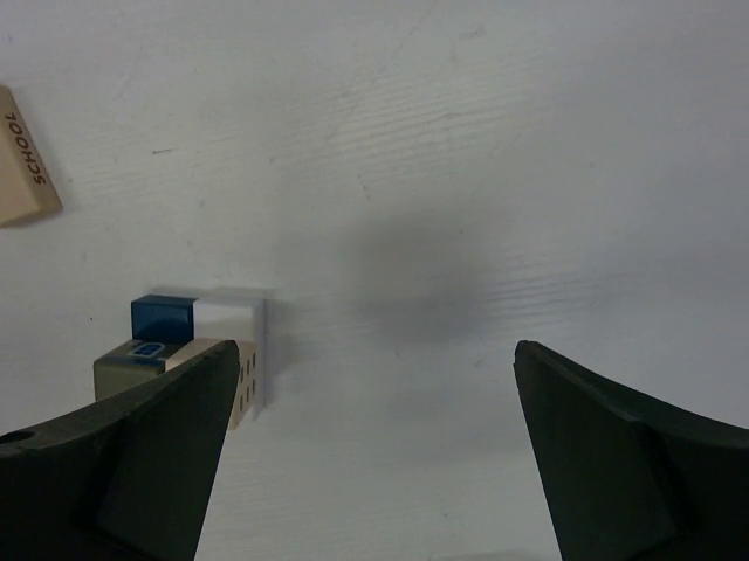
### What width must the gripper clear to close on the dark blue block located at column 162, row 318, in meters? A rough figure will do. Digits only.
0.03

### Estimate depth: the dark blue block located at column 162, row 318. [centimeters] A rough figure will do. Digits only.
21

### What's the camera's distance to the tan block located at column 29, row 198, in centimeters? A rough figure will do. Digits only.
20

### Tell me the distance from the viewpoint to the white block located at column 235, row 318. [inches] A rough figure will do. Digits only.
8

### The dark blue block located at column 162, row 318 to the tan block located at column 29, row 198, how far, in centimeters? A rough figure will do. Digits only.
8

